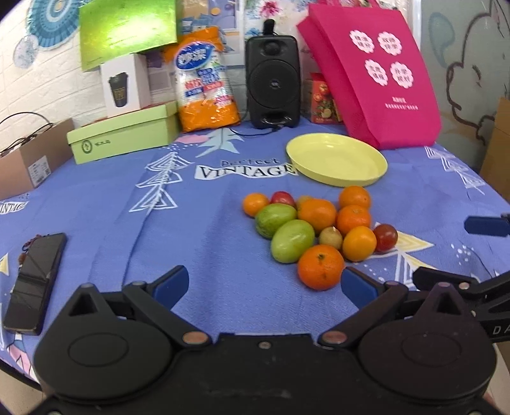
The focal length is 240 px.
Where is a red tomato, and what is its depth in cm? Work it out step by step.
Location: (284, 198)
Edges: (272, 196), (293, 200)
Size in the image = √((293 - 272)² + (200 - 196)²) = 21 px
Actual size ≈ 2.7 cm
Distance from the camera = focal length × actual size / size in the image = 240 × 2.7 / 21 = 30.9 cm
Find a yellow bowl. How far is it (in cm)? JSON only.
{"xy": [338, 160], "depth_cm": 41.2}
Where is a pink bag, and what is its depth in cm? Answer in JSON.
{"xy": [367, 55], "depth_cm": 43.9}
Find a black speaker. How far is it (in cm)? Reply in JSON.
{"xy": [273, 75], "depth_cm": 46.9}
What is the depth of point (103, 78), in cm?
40.6
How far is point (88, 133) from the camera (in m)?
0.431
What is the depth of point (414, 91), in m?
0.459
